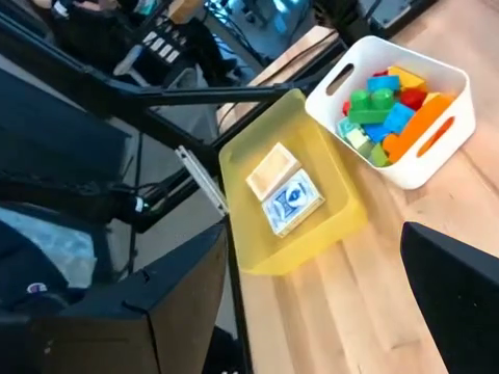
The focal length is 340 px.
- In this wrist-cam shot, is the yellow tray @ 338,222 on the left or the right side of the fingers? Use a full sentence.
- From the hand's current position, the yellow tray @ 338,222 is to the right.
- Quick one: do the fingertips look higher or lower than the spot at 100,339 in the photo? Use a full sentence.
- The fingertips are higher in the photo.
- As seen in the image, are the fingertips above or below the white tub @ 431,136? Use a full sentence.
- In the image, the fingertips are below the white tub @ 431,136.
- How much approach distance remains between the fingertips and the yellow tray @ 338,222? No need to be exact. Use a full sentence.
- In the pointing direction, the distance still to close between the jaws and the yellow tray @ 338,222 is 11 inches.
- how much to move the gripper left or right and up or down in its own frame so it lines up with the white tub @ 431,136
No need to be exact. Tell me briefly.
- Shift 6 inches to the right and 1 inch down.
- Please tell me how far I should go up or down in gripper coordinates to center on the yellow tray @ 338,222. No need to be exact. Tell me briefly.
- The gripper should go 5 inches down.
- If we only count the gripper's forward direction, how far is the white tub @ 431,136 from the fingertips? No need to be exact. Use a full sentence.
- In the gripper's forward direction, the gap from the tips to the white tub @ 431,136 measures 10 inches.
